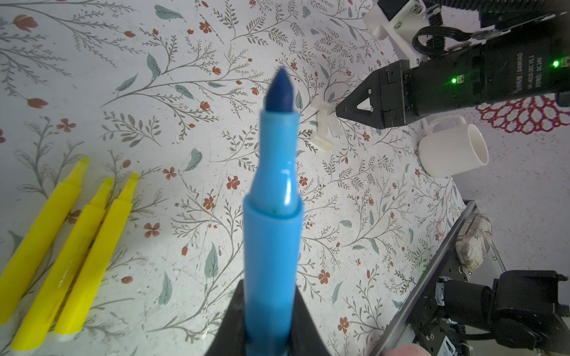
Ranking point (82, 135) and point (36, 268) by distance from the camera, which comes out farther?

Point (82, 135)

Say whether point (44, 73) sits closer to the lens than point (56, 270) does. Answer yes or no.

No

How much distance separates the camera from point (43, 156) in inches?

6.3 inches

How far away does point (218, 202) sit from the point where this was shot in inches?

8.5 inches

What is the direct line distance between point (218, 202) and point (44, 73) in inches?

7.2 inches

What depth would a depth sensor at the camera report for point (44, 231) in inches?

5.7 inches

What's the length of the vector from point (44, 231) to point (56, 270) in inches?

1.1 inches

